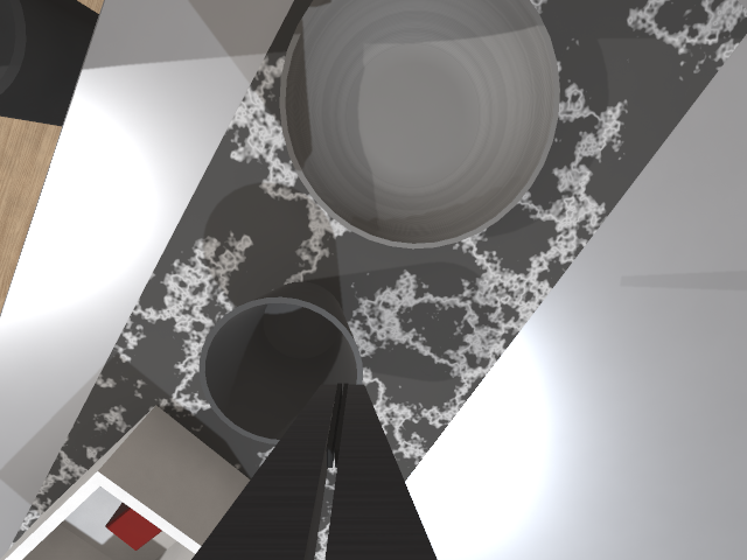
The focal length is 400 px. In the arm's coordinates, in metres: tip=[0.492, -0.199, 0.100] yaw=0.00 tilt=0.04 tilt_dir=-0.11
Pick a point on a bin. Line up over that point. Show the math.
Bin: at (147, 483)
Spot straight below the gripper: (350, 282)
Error right in the picture ≈ -0.124 m
Error up in the picture ≈ -0.110 m
Picture right, in the arm's axes = (cos(yaw), sin(yaw)) = (cos(0.00), sin(0.00)) = (1.000, 0.000)
Picture up, in the arm's axes = (-sin(yaw), cos(yaw)) = (0.000, 1.000)
Move = error right × picture right + error up × picture up = -0.124 × (1.000, 0.000) + (-0.110) × (0.000, 1.000) = (-0.124, -0.110) m
New position = tip + move = (0.492, -0.199) + (-0.124, -0.110) = (0.368, -0.309) m
Distance to move = √((-0.124)² + (-0.110)²) = 0.166 m
Already lined up (within 0.02 m)? 0.166 ≥ 0.02, so no
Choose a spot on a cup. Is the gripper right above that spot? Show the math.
Cup: at (277, 358)
Spot straight below the gripper: (350, 282)
Error right in the picture ≈ -0.051 m
Error up in the picture ≈ -0.050 m
Picture right, in the arm's axes = (cos(yaw), sin(yaw)) = (cos(0.00), sin(0.00)) = (1.000, 0.000)
Picture up, in the arm's axes = (-sin(yaw), cos(yaw)) = (0.000, 1.000)
Move = error right × picture right + error up × picture up = -0.051 × (1.000, 0.000) + (-0.050) × (0.000, 1.000) = (-0.051, -0.050) m
New position = tip + move = (0.492, -0.199) + (-0.051, -0.050) = (0.441, -0.249) m
Distance to move = √((-0.051)² + (-0.050)²) = 0.071 m
Lined up (within 0.02 m)? 0.071 ≥ 0.02, so no
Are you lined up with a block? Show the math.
Block: at (132, 527)
Spot straight below the gripper: (350, 282)
Error right in the picture ≈ -0.153 m
Error up in the picture ≈ -0.166 m
Picture right, in the arm's axes = (cos(yaw), sin(yaw)) = (cos(0.00), sin(0.00)) = (1.000, 0.000)
Picture up, in the arm's axes = (-sin(yaw), cos(yaw)) = (0.000, 1.000)
Move = error right × picture right + error up × picture up = -0.153 × (1.000, 0.000) + (-0.166) × (0.000, 1.000) = (-0.153, -0.166) m
New position = tip + move = (0.492, -0.199) + (-0.153, -0.166) = (0.339, -0.365) m
Distance to move = √((-0.153)² + (-0.166)²) = 0.226 m
Lined up (within 0.02 m)? 0.226 ≥ 0.02, so no
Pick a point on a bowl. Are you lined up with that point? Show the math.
Bowl: at (419, 113)
Spot straight below the gripper: (350, 282)
Error right in the picture ≈ 0.043 m
Error up in the picture ≈ 0.106 m
Picture right, in the arm's axes = (cos(yaw), sin(yaw)) = (cos(0.00), sin(0.00)) = (1.000, 0.000)
Picture up, in the arm's axes = (-sin(yaw), cos(yaw)) = (0.000, 1.000)
Move = error right × picture right + error up × picture up = 0.043 × (1.000, 0.000) + 0.106 × (0.000, 1.000) = (0.043, 0.106) m
New position = tip + move = (0.492, -0.199) + (0.043, 0.106) = (0.535, -0.093) m
Distance to move = √(0.043² + 0.106²) = 0.114 m
Lined up (within 0.02 m)? 0.114 ≥ 0.02, so no
